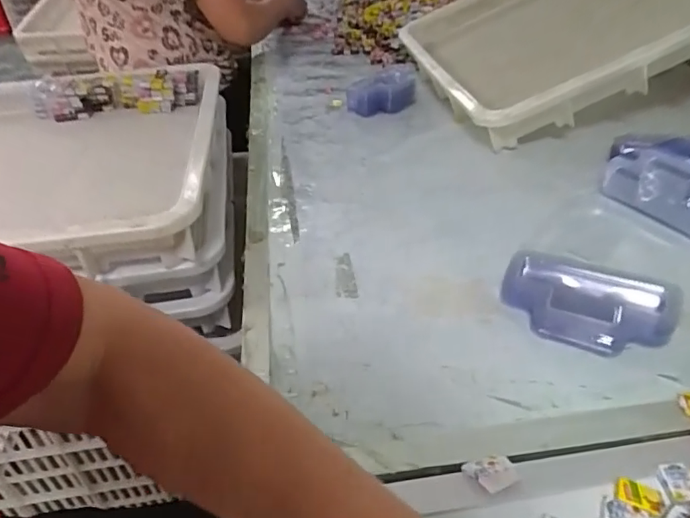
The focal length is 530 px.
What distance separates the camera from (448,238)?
1.969ft

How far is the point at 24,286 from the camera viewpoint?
233mm

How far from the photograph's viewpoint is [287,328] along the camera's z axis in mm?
489

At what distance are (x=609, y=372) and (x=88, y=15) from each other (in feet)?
3.64

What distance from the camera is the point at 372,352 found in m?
0.46

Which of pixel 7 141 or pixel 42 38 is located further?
pixel 42 38

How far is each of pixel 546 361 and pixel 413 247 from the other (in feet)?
0.65

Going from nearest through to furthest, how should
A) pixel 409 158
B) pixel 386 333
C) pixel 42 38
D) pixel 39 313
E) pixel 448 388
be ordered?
1. pixel 39 313
2. pixel 448 388
3. pixel 386 333
4. pixel 409 158
5. pixel 42 38

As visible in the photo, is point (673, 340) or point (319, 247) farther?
point (319, 247)

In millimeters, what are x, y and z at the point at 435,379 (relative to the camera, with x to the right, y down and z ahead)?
(75, 99, 436)

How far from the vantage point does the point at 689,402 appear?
1.311 feet

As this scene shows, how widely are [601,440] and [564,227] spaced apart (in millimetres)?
275

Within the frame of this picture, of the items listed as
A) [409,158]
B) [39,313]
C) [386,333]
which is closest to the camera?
[39,313]

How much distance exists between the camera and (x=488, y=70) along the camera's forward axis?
92.7cm

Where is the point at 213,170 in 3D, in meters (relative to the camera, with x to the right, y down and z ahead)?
(-0.173, -0.117, 0.697)

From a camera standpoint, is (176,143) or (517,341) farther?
(176,143)

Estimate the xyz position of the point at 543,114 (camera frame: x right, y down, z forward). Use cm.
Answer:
(26.1, -19.1, 69.6)

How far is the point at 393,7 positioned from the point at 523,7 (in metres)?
0.30

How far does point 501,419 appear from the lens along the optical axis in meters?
0.40

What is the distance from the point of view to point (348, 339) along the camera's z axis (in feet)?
1.54

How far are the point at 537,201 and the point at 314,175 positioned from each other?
11.45 inches

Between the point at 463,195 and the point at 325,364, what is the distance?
33.1cm

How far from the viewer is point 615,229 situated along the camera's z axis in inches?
23.12
